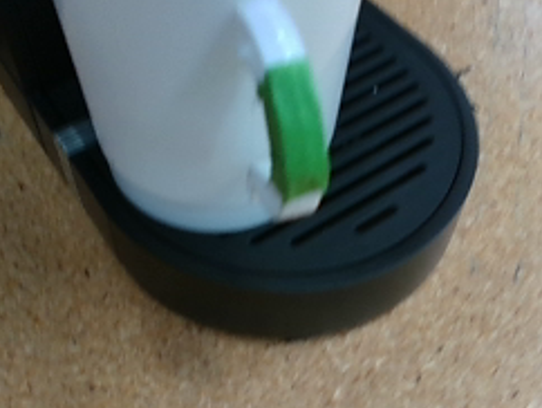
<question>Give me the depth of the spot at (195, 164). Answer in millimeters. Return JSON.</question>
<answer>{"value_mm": 158}</answer>
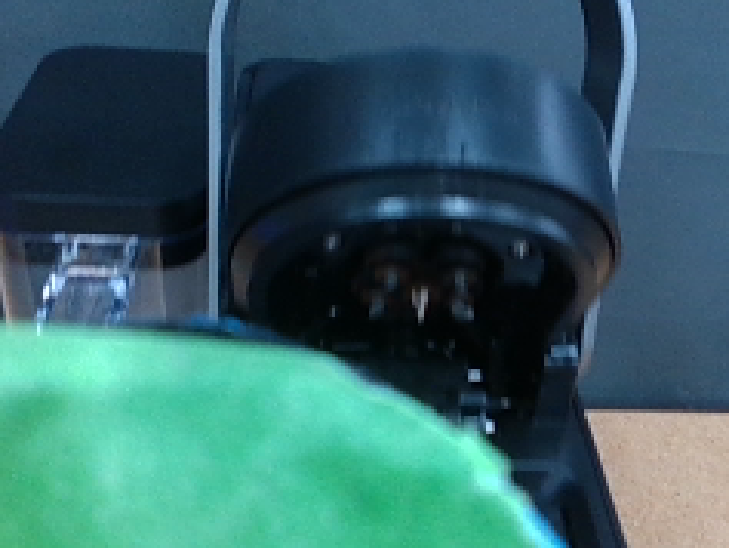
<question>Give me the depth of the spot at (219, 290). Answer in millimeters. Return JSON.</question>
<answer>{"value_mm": 279}</answer>
